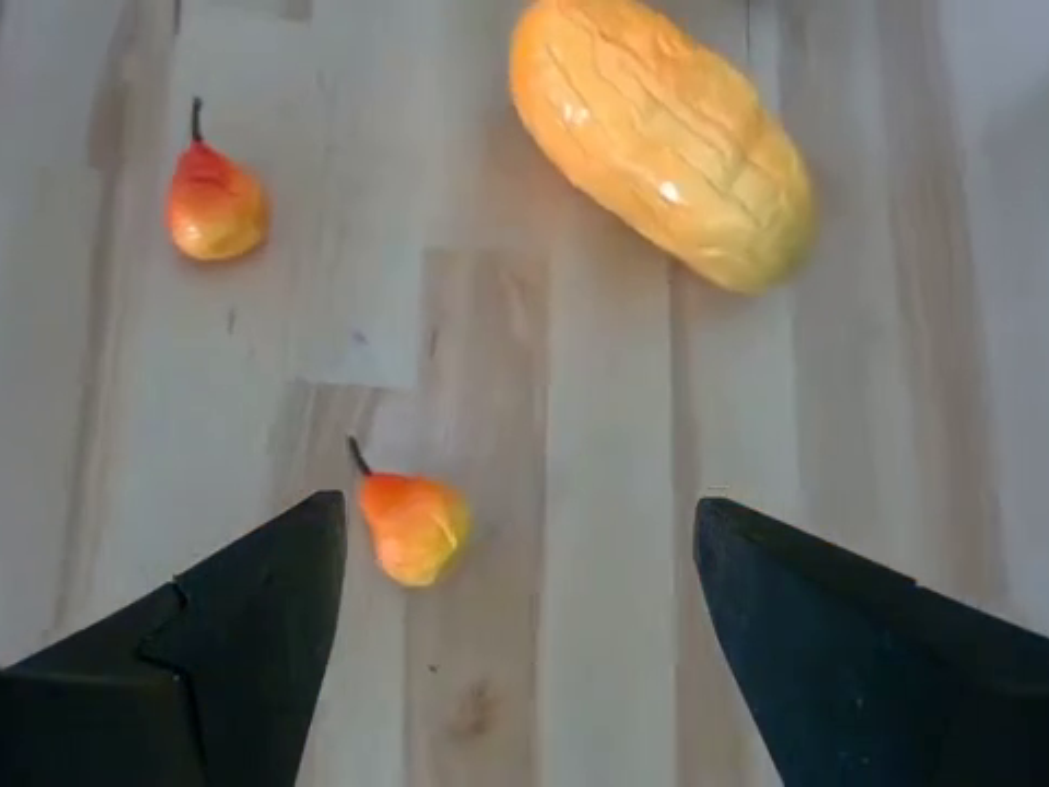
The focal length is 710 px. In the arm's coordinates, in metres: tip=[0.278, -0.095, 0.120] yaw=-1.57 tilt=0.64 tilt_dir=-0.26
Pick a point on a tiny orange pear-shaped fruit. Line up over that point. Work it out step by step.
Tiny orange pear-shaped fruit: pixel (217, 204)
Spot straight below the gripper: (435, 553)
Error right in the image ≈ -0.066 m
Error up in the image ≈ 0.098 m
Image right, in the arm's axes = (cos(yaw), sin(yaw)) = (cos(-1.57), sin(-1.57)) = (0.001, -1.000)
Image up, in the arm's axes = (-sin(yaw), cos(yaw)) = (1.000, 0.001)
Move = error right × image right + error up × image up = -0.066 × (0.001, -1.000) + 0.098 × (1.000, 0.001) = (0.098, 0.066) m
Goal = tip + move = (0.278, -0.095) + (0.098, 0.066) = (0.376, -0.029) m
Distance to move = √(0.098² + 0.066²) = 0.118 m
Lined up already (within 0.02 m)? 0.118 ≥ 0.02, so no
